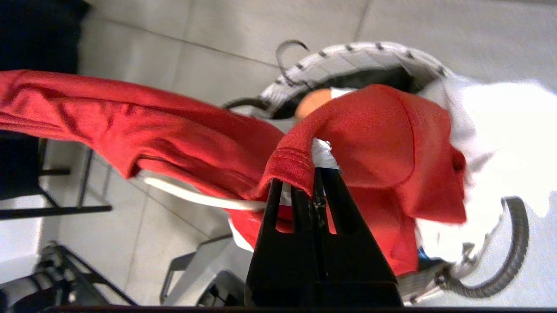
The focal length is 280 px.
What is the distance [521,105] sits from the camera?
0.895 ft

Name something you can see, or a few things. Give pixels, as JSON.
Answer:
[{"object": "thin white wire hanger", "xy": [196, 198]}, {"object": "black loop handle", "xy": [513, 256]}]

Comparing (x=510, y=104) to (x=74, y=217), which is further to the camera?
(x=74, y=217)

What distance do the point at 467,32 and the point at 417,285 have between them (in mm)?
519

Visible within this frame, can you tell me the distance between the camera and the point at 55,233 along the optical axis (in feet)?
4.994

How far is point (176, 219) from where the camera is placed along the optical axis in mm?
1048

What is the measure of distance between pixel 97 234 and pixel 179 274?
0.848 meters

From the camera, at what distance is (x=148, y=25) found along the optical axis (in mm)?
1091

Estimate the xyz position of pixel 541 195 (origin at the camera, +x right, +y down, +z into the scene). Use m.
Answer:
(0.243, 0.035, 0.258)

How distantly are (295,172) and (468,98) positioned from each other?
0.871 feet

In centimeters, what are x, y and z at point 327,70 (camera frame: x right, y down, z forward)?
(7.0, -13.2, 42.3)

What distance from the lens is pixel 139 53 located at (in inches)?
44.30

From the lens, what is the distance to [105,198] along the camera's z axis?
1278 millimetres

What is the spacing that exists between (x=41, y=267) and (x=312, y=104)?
60.3 cm

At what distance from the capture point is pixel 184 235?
1.029 metres

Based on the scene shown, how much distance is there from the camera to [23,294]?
47.9 cm

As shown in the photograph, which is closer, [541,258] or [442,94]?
[442,94]

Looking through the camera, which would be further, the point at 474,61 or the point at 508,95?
the point at 474,61
